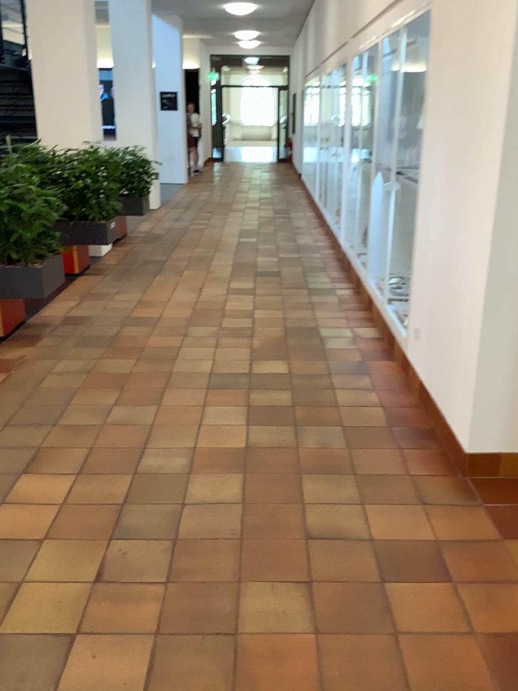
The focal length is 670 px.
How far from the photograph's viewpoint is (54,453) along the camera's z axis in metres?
3.23

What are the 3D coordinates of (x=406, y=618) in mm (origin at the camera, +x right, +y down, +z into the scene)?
(483, 892, 2212)

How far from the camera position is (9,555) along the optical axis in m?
2.52

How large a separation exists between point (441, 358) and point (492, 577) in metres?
1.32

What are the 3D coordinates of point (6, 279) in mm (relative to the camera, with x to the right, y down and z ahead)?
(-1771, -468, 4773)

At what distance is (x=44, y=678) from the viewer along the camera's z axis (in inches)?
78.0

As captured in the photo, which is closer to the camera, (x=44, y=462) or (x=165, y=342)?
(x=44, y=462)

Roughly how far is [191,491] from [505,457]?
1457mm

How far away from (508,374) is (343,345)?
191cm

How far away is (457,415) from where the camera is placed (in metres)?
3.13

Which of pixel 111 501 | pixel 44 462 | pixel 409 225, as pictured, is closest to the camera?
pixel 111 501

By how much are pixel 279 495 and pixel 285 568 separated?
1.61ft

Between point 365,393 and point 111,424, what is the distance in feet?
4.81

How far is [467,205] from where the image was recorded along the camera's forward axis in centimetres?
295

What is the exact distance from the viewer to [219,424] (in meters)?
3.55

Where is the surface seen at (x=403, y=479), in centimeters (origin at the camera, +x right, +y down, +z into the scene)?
(65, 60, 304)

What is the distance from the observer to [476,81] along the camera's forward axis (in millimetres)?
2792

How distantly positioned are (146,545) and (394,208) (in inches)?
124

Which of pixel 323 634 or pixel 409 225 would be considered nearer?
pixel 323 634

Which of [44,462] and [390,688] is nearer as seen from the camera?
[390,688]

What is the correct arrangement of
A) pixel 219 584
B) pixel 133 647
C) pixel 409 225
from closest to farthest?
pixel 133 647, pixel 219 584, pixel 409 225

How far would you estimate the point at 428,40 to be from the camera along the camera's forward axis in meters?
3.54

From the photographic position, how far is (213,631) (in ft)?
7.11
